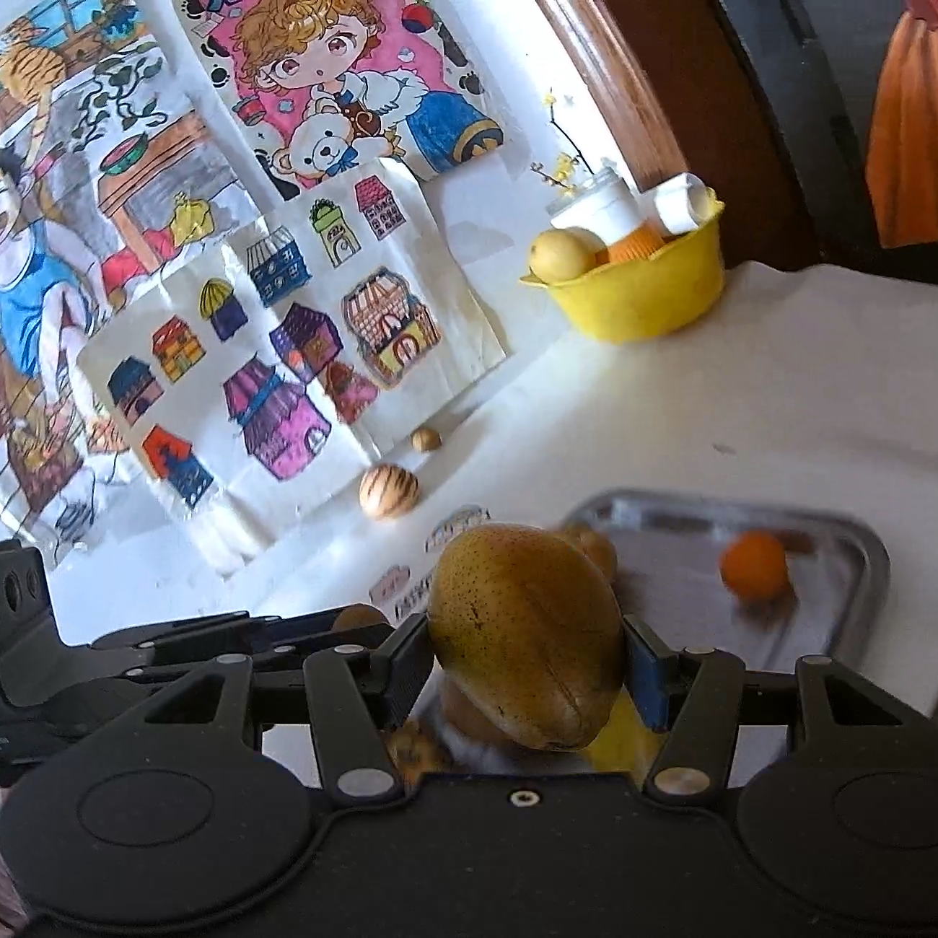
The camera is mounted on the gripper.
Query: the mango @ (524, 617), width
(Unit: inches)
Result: That'd be about 1.8in.
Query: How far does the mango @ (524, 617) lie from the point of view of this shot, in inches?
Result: It's 4.5in away.
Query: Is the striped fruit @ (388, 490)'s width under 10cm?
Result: yes
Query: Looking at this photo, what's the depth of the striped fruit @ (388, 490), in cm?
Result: Around 44.2cm.
